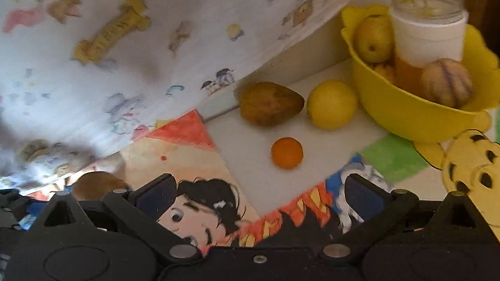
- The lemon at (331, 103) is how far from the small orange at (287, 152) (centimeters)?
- 7.1 centimeters.
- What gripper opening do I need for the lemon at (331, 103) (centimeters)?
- 5.8 centimeters.
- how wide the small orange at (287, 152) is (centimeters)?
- 3.3 centimeters.
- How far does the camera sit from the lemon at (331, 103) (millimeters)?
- 274 millimeters.
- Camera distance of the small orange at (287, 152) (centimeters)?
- 26.4 centimeters.
